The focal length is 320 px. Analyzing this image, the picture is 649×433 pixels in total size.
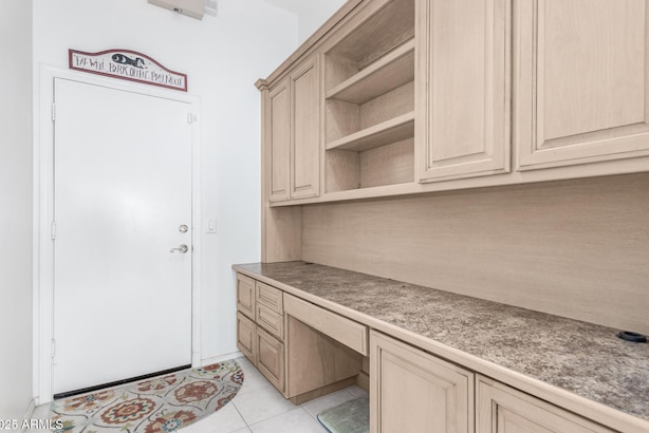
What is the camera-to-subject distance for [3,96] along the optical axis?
1641 mm

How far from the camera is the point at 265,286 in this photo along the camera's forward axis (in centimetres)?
224

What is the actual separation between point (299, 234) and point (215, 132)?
117 centimetres

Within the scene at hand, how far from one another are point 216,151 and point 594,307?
266 cm

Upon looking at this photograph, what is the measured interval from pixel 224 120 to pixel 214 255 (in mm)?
1166

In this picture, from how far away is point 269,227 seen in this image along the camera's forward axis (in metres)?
2.93

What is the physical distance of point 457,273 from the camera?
1669 millimetres

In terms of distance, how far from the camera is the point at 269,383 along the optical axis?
2.40m

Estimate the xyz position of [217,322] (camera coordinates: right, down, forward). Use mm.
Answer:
(-927, 918, 2770)

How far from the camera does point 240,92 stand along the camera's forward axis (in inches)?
113

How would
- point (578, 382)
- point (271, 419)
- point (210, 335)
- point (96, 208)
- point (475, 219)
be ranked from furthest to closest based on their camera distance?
point (210, 335), point (96, 208), point (271, 419), point (475, 219), point (578, 382)

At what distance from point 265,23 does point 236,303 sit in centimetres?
257

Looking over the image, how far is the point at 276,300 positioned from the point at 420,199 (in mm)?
1112

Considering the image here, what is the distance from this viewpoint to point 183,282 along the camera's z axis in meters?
2.62

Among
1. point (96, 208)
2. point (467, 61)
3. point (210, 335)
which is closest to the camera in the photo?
point (467, 61)

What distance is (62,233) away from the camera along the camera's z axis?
7.29 feet

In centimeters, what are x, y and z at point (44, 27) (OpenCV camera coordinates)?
(-187, -126, 217)

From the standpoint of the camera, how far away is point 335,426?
1.89 m

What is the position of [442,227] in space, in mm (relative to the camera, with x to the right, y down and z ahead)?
(646, 62, 1756)

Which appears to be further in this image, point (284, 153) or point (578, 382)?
point (284, 153)

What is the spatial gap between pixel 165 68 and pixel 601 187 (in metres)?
2.87

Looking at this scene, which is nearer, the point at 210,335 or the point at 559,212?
the point at 559,212
